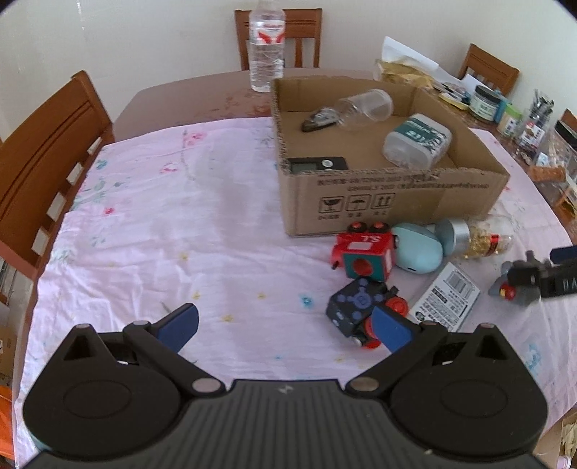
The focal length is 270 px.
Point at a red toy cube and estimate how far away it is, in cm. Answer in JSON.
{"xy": [364, 253], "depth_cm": 19.5}
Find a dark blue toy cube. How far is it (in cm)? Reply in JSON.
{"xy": [355, 307], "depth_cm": 18.4}
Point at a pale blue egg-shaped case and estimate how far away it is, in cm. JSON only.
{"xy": [420, 253], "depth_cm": 22.1}
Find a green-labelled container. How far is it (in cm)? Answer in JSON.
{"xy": [418, 141], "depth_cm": 26.3}
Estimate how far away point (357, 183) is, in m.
0.203
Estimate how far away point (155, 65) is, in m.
0.970
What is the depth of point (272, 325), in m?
0.202
